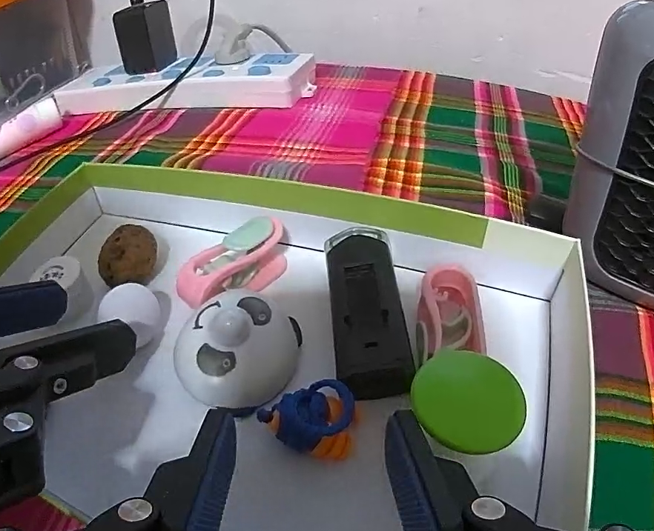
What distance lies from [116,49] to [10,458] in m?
0.60

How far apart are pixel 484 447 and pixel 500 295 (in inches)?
3.45

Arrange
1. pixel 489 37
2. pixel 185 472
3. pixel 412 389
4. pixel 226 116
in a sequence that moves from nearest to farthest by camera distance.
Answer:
1. pixel 185 472
2. pixel 412 389
3. pixel 226 116
4. pixel 489 37

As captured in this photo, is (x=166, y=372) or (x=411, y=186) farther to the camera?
(x=411, y=186)

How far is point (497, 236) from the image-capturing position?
0.552 feet

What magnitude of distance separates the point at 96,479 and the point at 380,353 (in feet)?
0.34

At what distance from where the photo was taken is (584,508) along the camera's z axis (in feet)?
0.28

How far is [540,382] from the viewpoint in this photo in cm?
15.0

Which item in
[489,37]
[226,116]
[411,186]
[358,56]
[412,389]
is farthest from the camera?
[358,56]

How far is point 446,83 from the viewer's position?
385 mm

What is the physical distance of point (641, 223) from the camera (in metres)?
0.15

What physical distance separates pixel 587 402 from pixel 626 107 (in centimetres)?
10.7

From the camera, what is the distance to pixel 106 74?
392 millimetres

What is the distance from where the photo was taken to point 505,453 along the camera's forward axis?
0.13 metres

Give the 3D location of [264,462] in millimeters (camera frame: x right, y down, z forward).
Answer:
(-20, 62, 133)

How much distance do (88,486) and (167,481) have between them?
72mm

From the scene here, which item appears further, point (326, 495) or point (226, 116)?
point (226, 116)

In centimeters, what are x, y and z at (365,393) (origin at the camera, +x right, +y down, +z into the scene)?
(1.3, 4.1, 14.3)

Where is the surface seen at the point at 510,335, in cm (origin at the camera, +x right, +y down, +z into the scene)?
(7.2, 2.6, 16.6)

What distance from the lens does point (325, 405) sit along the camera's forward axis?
0.429 ft

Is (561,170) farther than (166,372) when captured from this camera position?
Yes

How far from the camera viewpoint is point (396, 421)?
11.0 cm

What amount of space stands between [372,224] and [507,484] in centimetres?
11.1
